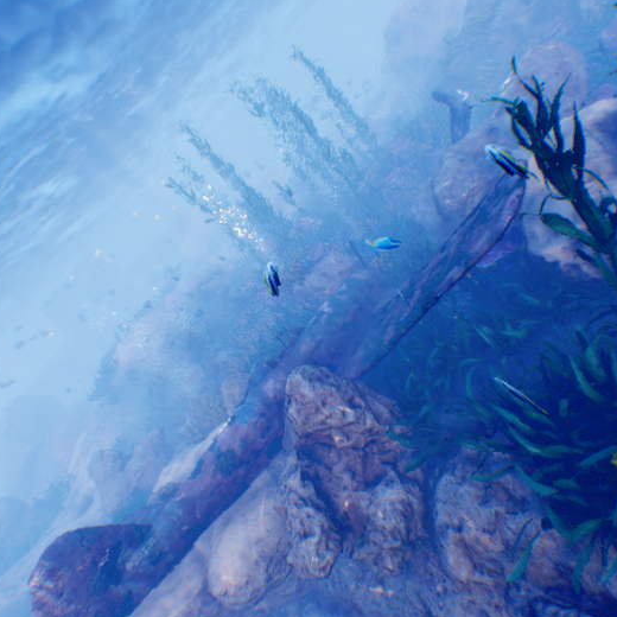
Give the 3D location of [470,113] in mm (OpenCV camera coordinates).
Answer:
(6953, -8470, 16714)

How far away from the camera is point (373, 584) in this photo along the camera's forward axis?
7.60m

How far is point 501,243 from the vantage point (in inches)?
337

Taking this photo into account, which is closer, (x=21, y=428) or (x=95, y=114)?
(x=95, y=114)

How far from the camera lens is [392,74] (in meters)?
27.6

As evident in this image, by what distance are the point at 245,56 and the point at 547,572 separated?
4591 centimetres

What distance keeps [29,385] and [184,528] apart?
4573 cm

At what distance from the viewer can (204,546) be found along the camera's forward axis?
27.0 ft

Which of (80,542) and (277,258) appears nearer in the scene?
(80,542)

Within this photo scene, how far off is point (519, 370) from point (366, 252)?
9.40 meters

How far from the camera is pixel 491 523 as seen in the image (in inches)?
216

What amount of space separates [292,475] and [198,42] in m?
27.3

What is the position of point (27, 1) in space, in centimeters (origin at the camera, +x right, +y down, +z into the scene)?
(-788, -860, 997)

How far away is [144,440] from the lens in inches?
580

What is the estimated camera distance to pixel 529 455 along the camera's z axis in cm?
522

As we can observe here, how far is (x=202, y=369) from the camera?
58.2 ft

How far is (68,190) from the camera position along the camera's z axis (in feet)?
83.6

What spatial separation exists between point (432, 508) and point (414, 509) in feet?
1.54

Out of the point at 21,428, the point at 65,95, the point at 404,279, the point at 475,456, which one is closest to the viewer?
the point at 475,456

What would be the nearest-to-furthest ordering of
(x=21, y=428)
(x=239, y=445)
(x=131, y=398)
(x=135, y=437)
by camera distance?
(x=239, y=445) → (x=135, y=437) → (x=131, y=398) → (x=21, y=428)

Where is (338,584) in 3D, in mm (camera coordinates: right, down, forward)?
(599, 5726, 8081)

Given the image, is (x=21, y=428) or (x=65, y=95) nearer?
(x=65, y=95)

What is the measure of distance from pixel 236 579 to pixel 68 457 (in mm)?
22510
